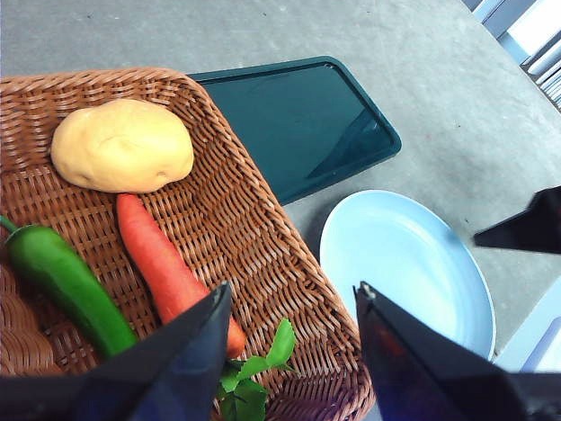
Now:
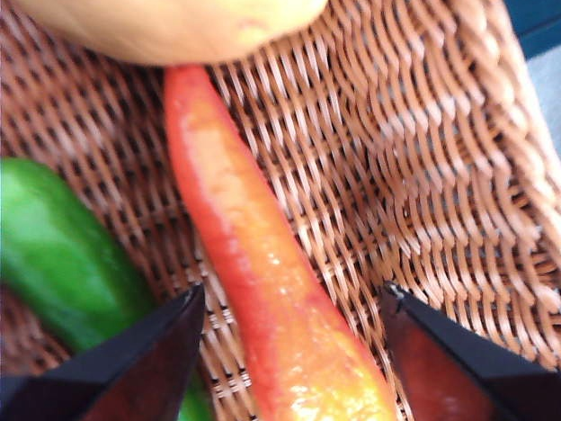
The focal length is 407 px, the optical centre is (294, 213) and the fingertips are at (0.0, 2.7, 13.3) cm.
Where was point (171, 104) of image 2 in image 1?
[122, 208]
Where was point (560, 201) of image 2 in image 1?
[293, 232]
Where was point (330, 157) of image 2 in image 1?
[199, 239]
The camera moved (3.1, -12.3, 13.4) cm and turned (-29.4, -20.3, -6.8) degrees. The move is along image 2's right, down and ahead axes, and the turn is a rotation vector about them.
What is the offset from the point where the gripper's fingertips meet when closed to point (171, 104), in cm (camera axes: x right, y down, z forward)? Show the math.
Match in image 1: (122, 208)
Lens distortion: small
Corrected for the turn = (122, 208) rotated by (29.4, 20.3, 6.8) degrees = (279, -28)
Shift in y = -28 - 104 = -132 px
Pixels from centre = -28 - 213 = -241 px
Depth = (focal length * move down - pixels from centre * move ahead) / shift = (407 * (-12.3) - (-241) * 13.4) / (-132) = (-5006.1 - (-3229.4)) / (-132) = -1776.7 / (-132) = 13.5 cm
Right of the camera = (x - centre x) * depth / focal length = (171 - 294) * 13.5 / 407 = -4.1 cm
Down from the camera = (y - centre y) * depth / focal length = (104 - 213) * 13.5 / 407 = -3.6 cm
Offset = (right, down, depth) - fingertips = (-4.1, -3.6, 13.5) - (0.0, 2.7, 13.3) = (-4.1, -6.3, 0.2) cm
Between the fingers? no
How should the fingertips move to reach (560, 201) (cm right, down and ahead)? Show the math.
Match in image 1: (293, 232)
Lens distortion: small
Corrected for the turn = (293, 232) rotated by (29.4, 20.3, 6.8) degrees = (468, 9)
Shift in y = 9 - 201 = -192 px
Pixels from centre = 9 - 213 = -204 px
Depth = (focal length * move down - pixels from centre * move ahead) / shift = (407 * (-12.3) - (-204) * 13.4) / (-192) = (-5006.1 - (-2733.6)) / (-192) = -2272.5 / (-192) = 11.8 cm
Right of the camera = (x - centre x) * depth / focal length = (560 - 294) * 11.8 / 407 = 7.7 cm
Down from the camera = (y - centre y) * depth / focal length = (201 - 213) * 11.8 / 407 = -0.3 cm
Offset = (right, down, depth) - fingertips = (7.7, -0.3, 11.8) - (0.0, 2.7, 13.3) = (7.7, -3.0, -1.5) cm
Between the fingers? no
